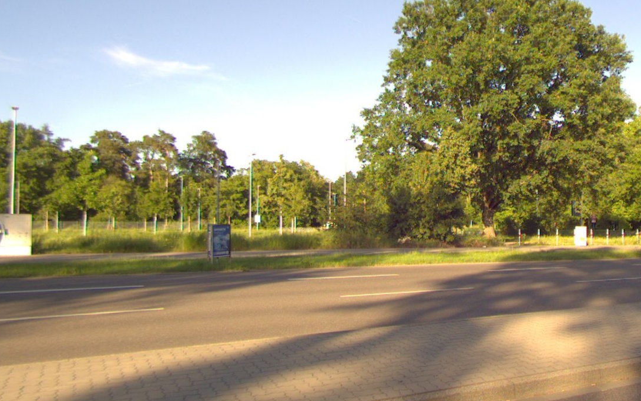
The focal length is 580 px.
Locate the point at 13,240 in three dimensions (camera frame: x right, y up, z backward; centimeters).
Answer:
(-1052, -133, -2229)

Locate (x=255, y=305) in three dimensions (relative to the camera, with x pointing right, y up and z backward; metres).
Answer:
(-0.92, -1.50, -8.87)

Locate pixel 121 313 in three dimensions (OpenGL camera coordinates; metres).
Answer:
(-2.70, -1.51, -8.59)

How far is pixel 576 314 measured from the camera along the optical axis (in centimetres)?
686

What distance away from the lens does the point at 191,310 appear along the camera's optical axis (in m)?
8.68

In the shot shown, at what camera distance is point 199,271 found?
1471 centimetres

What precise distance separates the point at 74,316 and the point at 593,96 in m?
37.5

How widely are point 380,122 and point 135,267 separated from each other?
34.9 meters

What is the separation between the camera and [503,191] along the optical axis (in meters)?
44.4

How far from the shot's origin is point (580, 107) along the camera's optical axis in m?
40.1

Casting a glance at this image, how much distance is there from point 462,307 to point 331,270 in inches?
251

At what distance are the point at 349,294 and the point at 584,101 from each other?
35.9m

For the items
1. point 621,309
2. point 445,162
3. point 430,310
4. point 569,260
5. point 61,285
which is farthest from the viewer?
point 445,162

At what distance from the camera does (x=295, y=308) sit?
8577 mm

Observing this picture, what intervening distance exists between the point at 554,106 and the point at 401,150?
13.8 meters

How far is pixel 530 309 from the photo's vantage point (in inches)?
286

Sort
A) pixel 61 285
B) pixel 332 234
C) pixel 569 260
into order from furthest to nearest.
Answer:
pixel 332 234 → pixel 569 260 → pixel 61 285

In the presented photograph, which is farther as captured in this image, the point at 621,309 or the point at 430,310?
the point at 430,310

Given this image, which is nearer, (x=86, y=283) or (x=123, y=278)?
(x=86, y=283)

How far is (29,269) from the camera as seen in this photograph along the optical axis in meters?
15.4

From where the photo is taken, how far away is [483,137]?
47.5m

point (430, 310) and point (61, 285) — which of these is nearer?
point (430, 310)

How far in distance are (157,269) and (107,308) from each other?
6.72m
